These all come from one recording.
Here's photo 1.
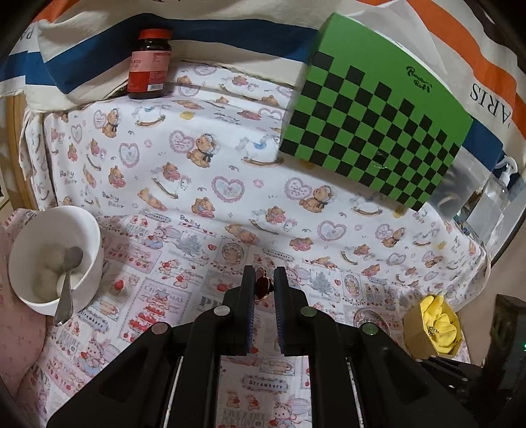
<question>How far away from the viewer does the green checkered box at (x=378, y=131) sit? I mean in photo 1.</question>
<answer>0.136 meters</answer>
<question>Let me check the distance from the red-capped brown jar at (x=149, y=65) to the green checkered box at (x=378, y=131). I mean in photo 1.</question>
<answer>0.266 meters</answer>
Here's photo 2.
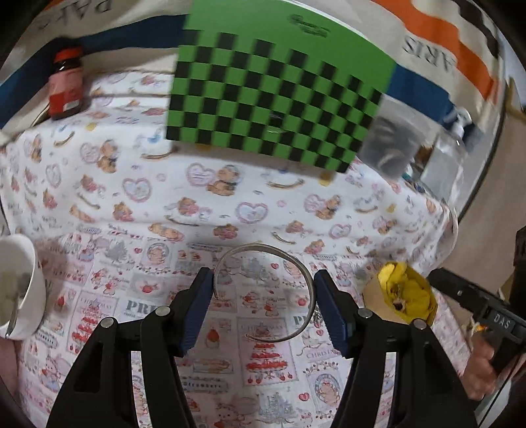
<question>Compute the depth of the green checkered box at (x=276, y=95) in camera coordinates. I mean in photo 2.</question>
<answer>0.131 meters</answer>
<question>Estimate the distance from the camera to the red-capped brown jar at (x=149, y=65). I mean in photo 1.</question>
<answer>0.167 meters</answer>
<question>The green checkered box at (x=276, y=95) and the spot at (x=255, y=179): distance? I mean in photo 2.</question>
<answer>0.090 meters</answer>
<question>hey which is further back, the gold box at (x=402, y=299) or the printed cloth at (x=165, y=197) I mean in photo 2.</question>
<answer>The gold box</answer>
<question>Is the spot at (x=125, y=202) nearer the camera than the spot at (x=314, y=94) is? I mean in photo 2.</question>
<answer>Nope</answer>
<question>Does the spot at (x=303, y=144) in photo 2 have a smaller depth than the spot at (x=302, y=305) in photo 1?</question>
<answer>Nope</answer>
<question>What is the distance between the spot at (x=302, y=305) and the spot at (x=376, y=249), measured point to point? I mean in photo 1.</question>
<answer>0.216 meters</answer>
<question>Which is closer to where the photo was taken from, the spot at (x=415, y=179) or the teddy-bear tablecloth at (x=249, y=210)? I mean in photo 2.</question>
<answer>The teddy-bear tablecloth at (x=249, y=210)</answer>
